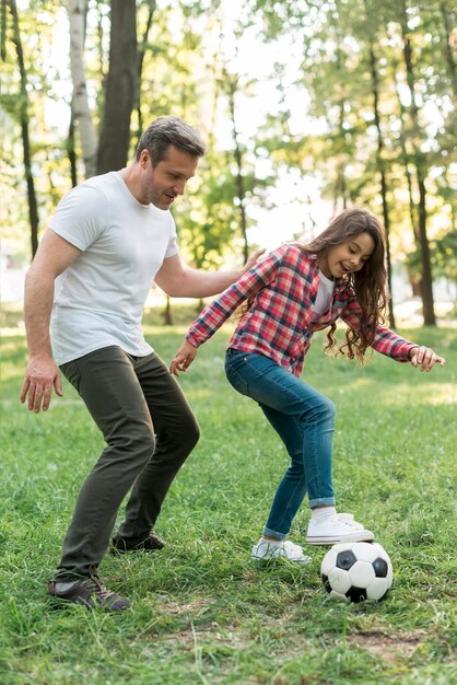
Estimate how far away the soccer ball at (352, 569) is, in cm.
410.2
